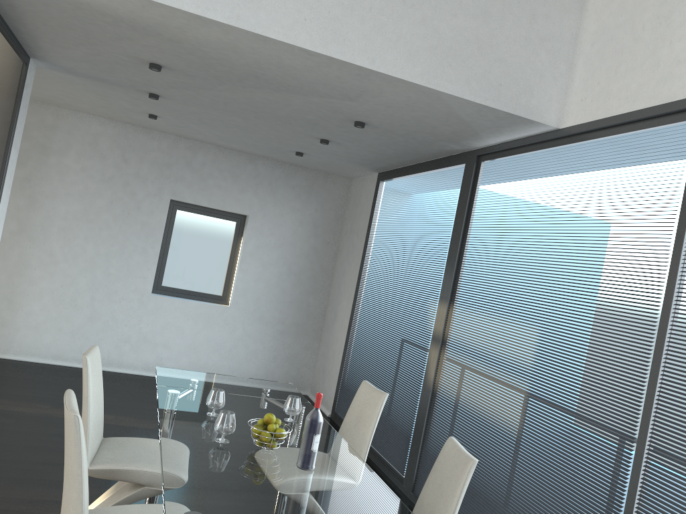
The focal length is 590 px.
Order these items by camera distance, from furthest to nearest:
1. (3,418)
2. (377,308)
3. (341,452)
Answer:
(377,308), (3,418), (341,452)

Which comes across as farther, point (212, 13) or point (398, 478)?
point (398, 478)

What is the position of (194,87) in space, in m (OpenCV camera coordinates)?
(-1.09, -1.24, 4.35)

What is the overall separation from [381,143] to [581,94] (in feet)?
6.08

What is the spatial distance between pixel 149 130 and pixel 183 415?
4.43 meters

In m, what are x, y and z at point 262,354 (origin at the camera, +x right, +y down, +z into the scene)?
(-0.96, 1.16, 7.07)

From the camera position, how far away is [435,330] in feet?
15.1

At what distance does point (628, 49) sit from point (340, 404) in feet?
14.1

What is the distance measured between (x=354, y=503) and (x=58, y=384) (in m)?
4.36

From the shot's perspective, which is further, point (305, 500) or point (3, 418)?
point (3, 418)

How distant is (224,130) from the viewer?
5794 millimetres

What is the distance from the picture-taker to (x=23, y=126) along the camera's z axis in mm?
4636

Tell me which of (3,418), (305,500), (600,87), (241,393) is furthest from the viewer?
(3,418)

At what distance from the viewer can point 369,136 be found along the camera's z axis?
4.81 metres

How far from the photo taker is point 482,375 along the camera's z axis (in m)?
3.94

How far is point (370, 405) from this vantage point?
11.2 ft

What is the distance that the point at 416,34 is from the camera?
329cm

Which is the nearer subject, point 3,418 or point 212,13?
point 212,13

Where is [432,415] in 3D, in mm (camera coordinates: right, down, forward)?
(662, 1172, 4396)

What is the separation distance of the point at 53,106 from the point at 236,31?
408 cm

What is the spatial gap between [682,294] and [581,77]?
60.7 inches

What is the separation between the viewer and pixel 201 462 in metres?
2.38

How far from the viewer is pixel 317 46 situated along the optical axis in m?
3.12
